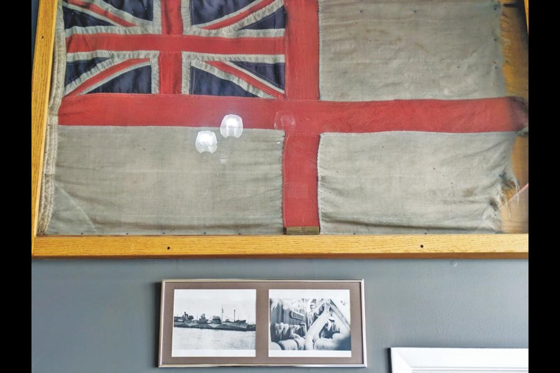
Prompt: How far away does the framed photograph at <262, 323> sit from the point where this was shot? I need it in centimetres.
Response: Depth: 235.8 centimetres.

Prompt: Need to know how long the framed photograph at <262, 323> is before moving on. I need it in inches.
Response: 24.4 inches, roughly.

